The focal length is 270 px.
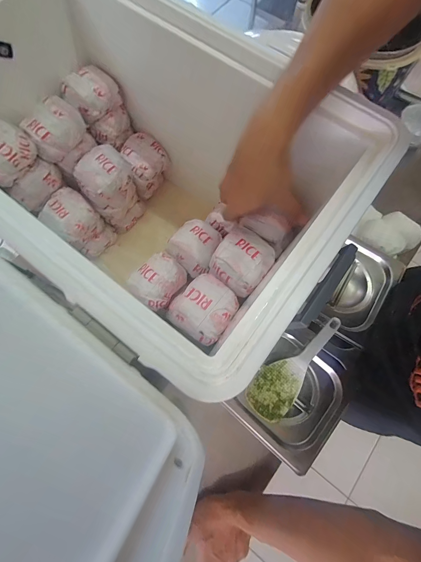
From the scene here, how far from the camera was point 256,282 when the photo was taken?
0.348 metres

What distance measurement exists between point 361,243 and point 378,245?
0.051 metres

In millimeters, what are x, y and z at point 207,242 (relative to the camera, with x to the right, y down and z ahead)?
(-5, -57, 396)

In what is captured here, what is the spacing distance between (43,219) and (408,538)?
60.6cm

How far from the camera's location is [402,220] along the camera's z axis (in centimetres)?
55.7

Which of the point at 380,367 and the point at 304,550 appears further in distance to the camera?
the point at 380,367

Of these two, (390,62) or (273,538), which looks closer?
(273,538)

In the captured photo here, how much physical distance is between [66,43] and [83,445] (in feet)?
2.566

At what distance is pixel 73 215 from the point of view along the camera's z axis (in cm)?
42.8

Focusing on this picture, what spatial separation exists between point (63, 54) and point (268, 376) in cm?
57.7

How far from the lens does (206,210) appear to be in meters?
0.582

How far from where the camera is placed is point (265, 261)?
350 mm

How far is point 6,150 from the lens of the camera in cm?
35.5

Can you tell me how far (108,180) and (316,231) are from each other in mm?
316

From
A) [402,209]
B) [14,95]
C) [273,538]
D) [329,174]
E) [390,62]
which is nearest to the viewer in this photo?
[329,174]

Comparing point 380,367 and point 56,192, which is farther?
point 56,192

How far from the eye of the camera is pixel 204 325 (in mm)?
325

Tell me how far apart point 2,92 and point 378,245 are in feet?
2.195

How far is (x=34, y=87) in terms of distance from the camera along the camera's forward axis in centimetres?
42.7

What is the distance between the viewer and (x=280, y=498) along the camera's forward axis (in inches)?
15.36

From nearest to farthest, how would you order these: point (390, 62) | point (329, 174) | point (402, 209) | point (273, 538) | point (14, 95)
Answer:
point (329, 174), point (273, 538), point (14, 95), point (390, 62), point (402, 209)

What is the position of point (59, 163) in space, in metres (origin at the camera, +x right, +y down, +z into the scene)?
(-0.232, -0.181, 0.418)

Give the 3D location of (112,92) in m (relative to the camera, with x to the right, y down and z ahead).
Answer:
(-0.152, -0.293, 0.422)
